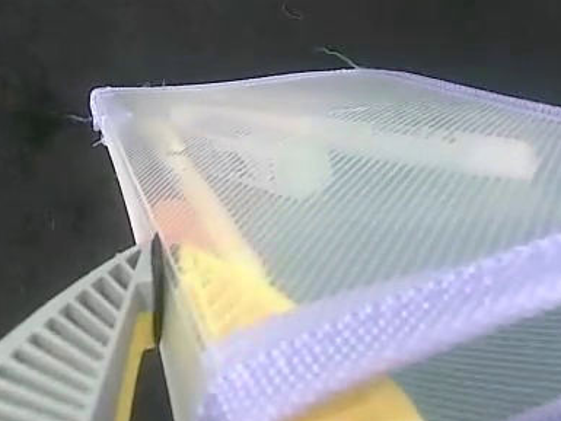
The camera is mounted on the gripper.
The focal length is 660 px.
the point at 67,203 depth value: 262 mm.
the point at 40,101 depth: 255 mm.
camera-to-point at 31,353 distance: 97 mm.
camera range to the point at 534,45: 307 mm.
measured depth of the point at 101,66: 258 mm.
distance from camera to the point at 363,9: 284 mm.
